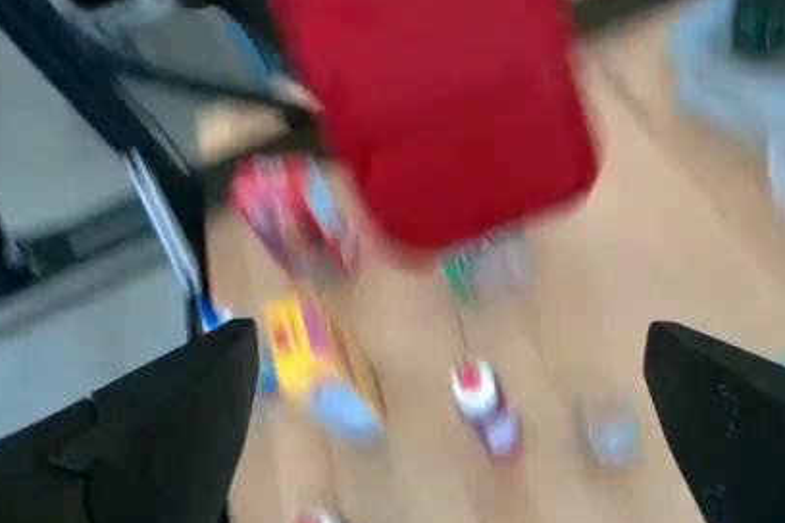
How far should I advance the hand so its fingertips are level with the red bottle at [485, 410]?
Approximately 24.2 cm.
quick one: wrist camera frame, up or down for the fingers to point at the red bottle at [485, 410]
The answer is down.
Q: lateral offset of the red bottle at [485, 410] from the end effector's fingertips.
4.5 cm right or so.
